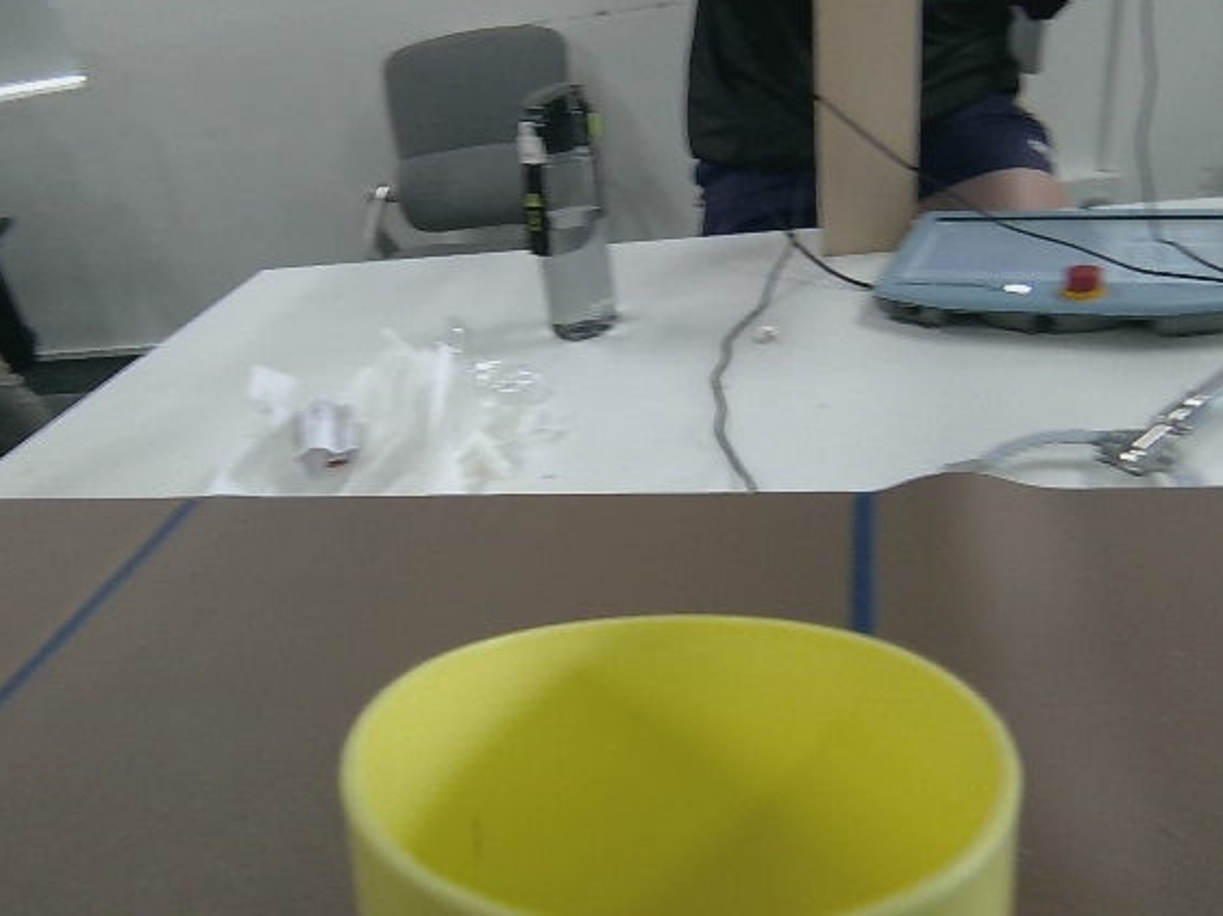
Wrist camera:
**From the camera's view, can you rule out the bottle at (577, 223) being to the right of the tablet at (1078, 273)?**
yes

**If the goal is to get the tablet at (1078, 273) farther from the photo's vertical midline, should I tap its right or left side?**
left

